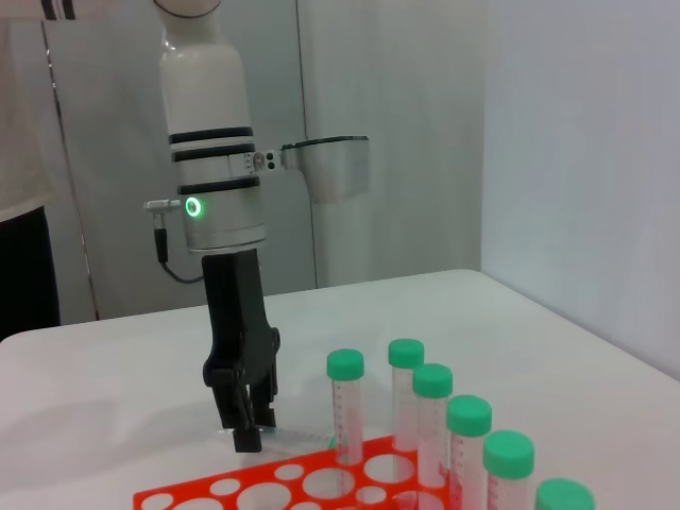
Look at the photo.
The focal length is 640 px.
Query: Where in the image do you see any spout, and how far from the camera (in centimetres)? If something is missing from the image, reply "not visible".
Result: not visible
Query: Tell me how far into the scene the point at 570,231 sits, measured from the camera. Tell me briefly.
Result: The depth of the point at 570,231 is 71.6 cm.
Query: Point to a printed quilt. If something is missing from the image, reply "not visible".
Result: not visible
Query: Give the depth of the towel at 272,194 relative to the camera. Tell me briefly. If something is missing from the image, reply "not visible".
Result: not visible
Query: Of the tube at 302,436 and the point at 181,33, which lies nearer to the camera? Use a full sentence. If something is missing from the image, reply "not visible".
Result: The nearer to the camera, of the tube at 302,436 and the point at 181,33, is the point at 181,33.
